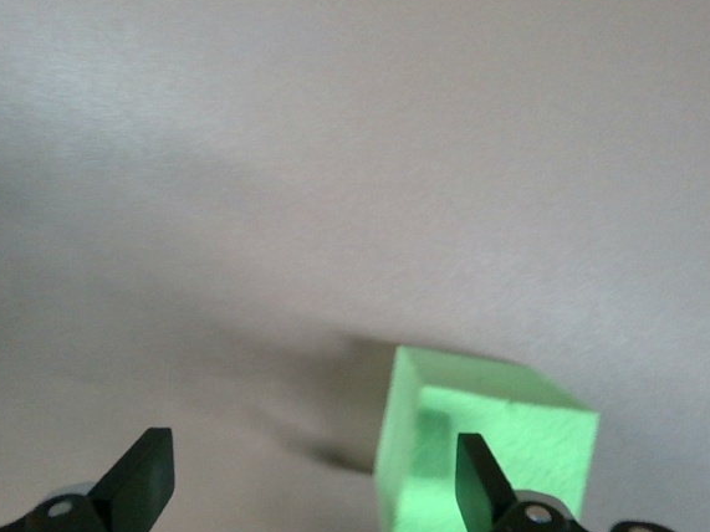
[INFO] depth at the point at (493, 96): 0.206 m
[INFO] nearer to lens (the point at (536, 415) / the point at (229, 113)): the point at (536, 415)
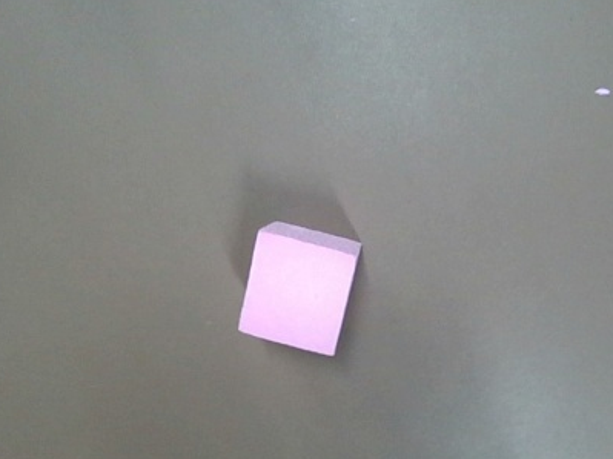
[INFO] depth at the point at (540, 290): 0.390 m
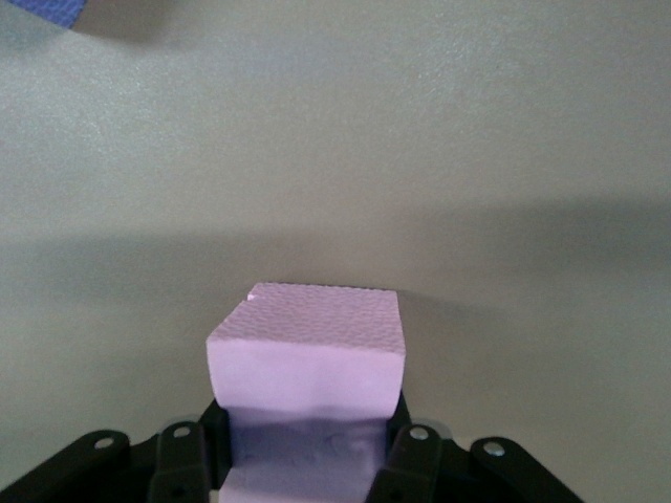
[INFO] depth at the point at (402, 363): 0.123 m
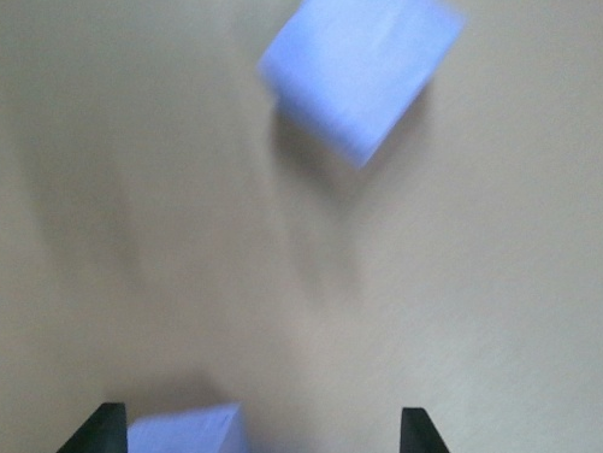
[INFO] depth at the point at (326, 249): 0.248 m
